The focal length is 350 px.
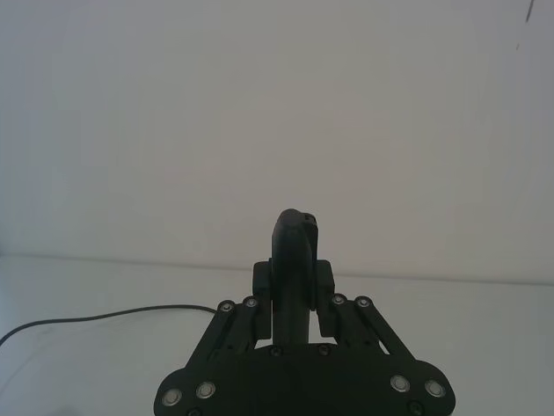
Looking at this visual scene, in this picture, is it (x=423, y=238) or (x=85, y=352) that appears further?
(x=423, y=238)

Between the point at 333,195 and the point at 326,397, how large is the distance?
0.407 meters

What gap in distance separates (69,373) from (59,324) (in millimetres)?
105

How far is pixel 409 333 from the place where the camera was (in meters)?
0.386

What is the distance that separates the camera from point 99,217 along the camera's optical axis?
0.611m

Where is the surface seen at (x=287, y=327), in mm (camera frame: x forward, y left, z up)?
(159, -5, -55)

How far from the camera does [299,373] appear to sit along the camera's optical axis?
0.106 m

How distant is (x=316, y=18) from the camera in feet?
1.335

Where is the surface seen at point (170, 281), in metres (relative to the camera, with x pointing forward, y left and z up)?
(0.540, 0.167, -0.116)

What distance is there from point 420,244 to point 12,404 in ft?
1.691

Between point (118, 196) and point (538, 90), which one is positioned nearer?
point (538, 90)

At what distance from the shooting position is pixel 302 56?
0.428 metres

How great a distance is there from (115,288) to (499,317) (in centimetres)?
53.1

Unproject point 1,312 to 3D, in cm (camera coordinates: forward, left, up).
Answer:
(50.5, 40.5, -15.4)

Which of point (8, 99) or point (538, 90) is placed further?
point (8, 99)

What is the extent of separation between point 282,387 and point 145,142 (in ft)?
1.633

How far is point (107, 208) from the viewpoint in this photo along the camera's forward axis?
1.961 ft

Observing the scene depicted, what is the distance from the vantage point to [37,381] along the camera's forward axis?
37.3cm

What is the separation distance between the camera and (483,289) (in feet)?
1.457

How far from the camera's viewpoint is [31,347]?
1.394 feet

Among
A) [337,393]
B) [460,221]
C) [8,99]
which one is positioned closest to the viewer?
[337,393]

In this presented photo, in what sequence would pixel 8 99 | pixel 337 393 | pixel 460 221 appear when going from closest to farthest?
pixel 337 393, pixel 460 221, pixel 8 99

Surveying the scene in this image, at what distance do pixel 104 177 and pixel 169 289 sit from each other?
221 mm
